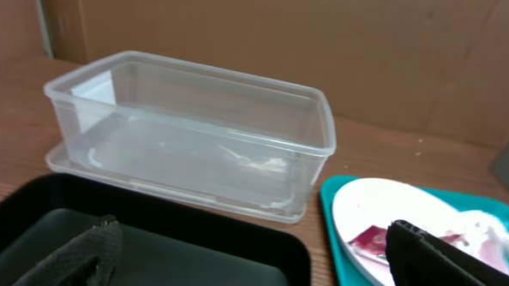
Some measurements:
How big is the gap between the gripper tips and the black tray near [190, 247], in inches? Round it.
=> 8
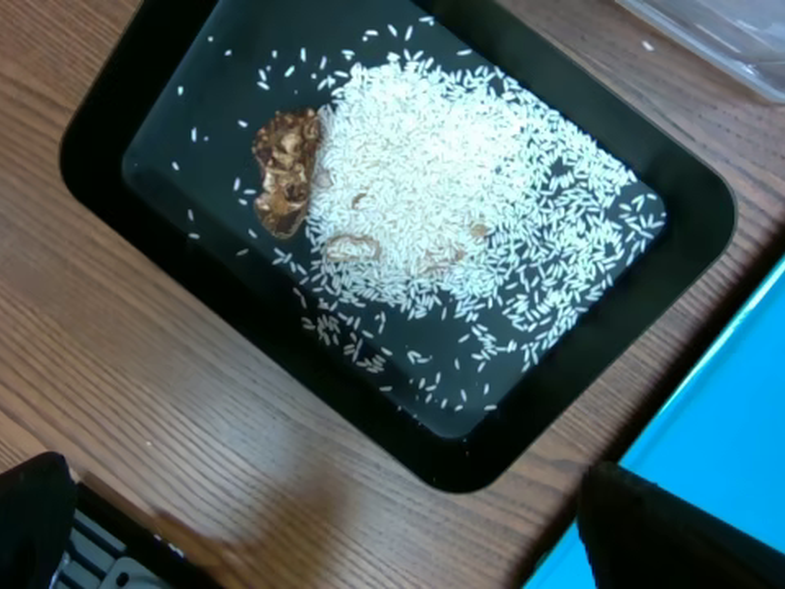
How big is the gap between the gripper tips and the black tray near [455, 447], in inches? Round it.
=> 8
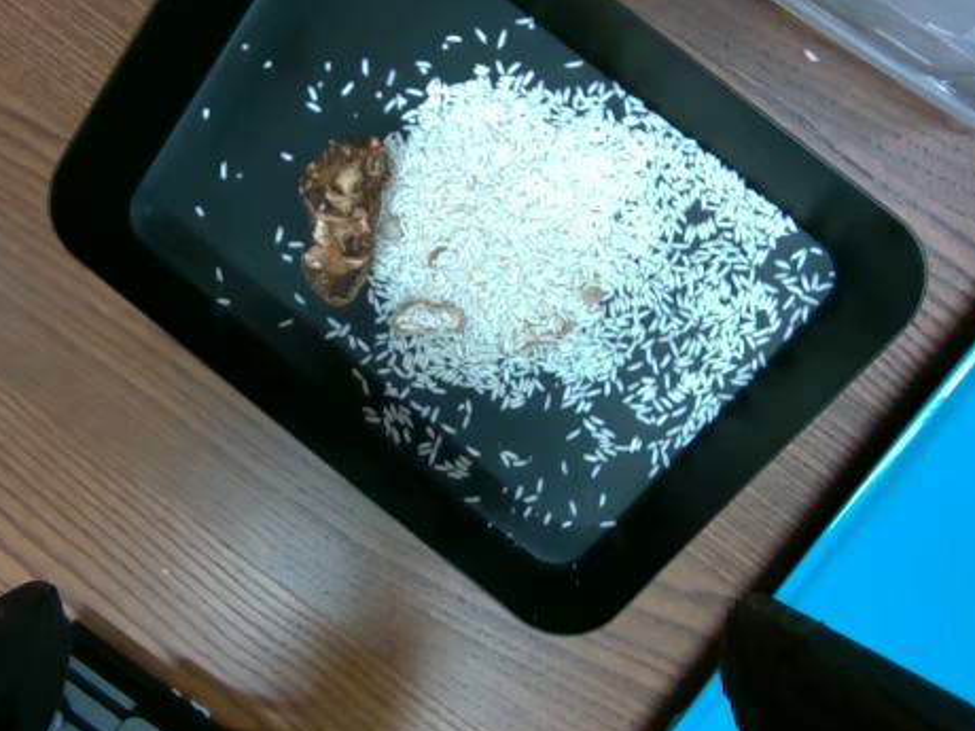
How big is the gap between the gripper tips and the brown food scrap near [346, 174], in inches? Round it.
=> 8
